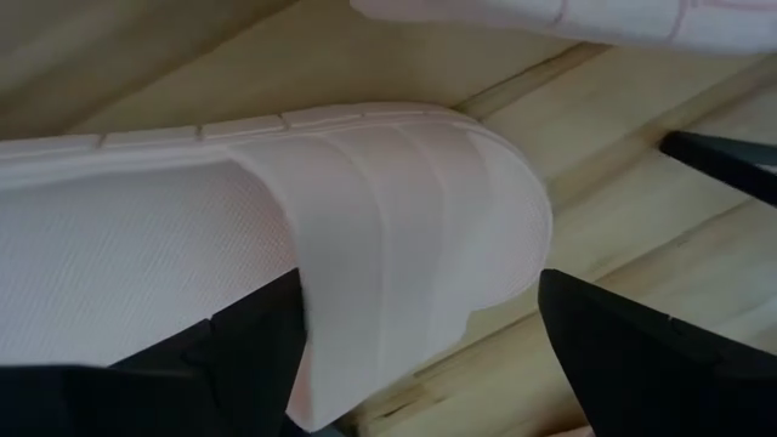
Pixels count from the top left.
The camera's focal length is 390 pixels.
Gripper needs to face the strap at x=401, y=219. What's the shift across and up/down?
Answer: Left by 0.7 cm, then up by 1.7 cm.
